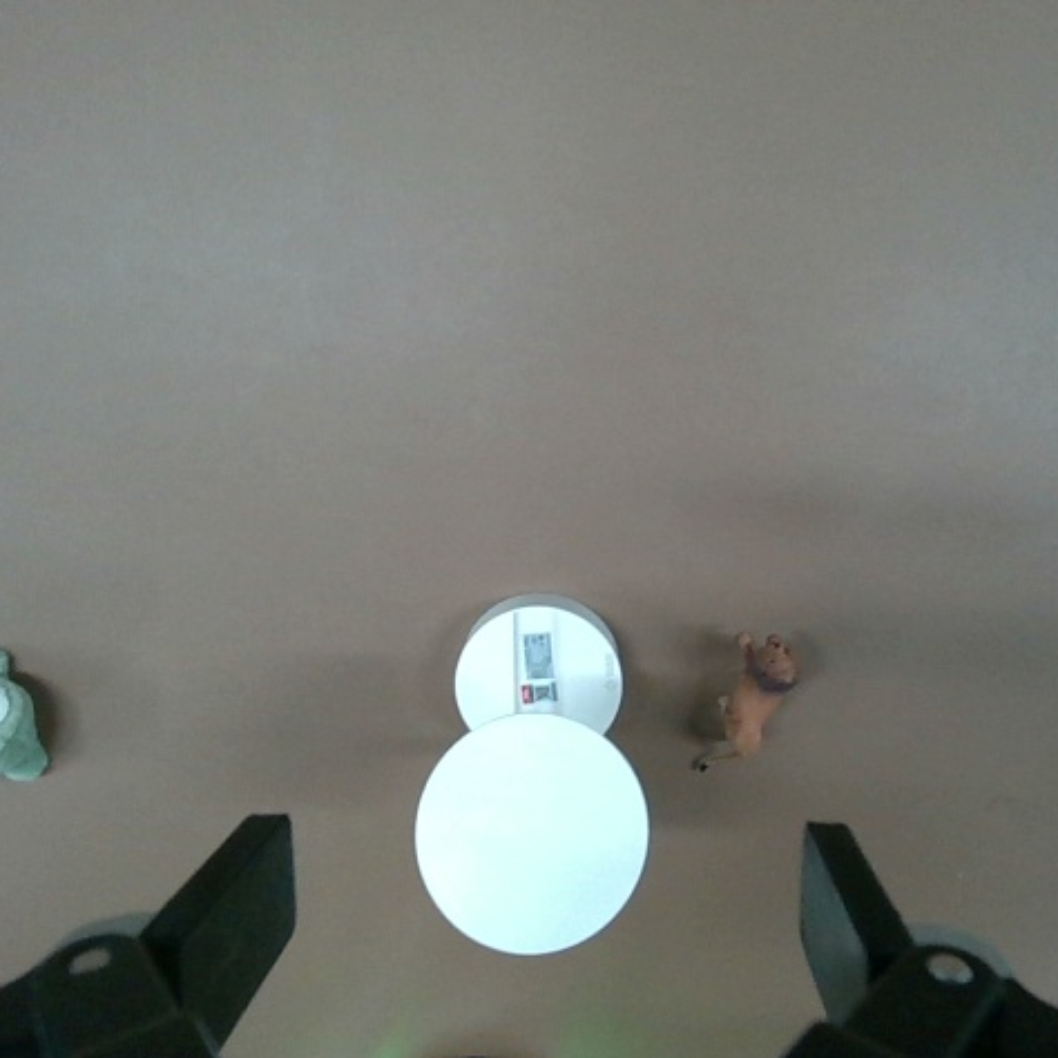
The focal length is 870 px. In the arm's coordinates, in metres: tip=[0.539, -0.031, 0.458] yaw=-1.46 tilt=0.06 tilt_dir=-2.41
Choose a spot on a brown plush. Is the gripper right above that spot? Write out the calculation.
Brown plush: pixel (771, 670)
Where the gripper would land: (568, 546)
Error right in the image ≈ 0.132 m
Error up in the image ≈ -0.077 m
Image right, in the arm's axes = (cos(yaw), sin(yaw)) = (cos(-1.46), sin(-1.46)) = (0.111, -0.994)
Image up, in the arm's axes = (-sin(yaw), cos(yaw)) = (0.994, 0.111)
Move = error right · image right + error up · image up = 0.132 · (0.111, -0.994) + (-0.077) · (0.994, 0.111) = (-0.062, -0.140) m
Target = tip + move = (0.539, -0.031) + (-0.062, -0.140) = (0.477, -0.171) m
Length of the move = √((-0.062)² + (-0.140)²) = 0.153 m
Lined up (within 0.02 m)? 0.153 ≥ 0.02, so no
